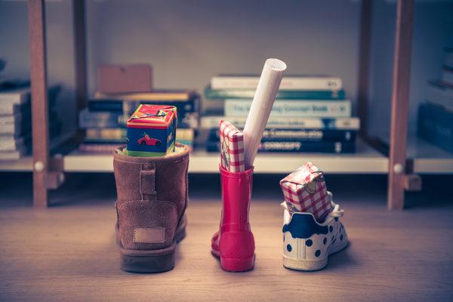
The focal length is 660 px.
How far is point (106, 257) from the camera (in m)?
1.021
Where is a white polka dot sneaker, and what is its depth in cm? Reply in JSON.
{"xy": [312, 238], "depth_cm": 96.1}
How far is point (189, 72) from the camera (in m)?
1.515
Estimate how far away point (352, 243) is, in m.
1.072
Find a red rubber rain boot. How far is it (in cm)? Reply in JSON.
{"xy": [235, 223], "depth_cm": 96.3}
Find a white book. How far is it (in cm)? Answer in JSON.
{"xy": [286, 122], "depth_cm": 130.4}
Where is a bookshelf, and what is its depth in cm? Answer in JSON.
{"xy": [260, 163], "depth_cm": 126.0}
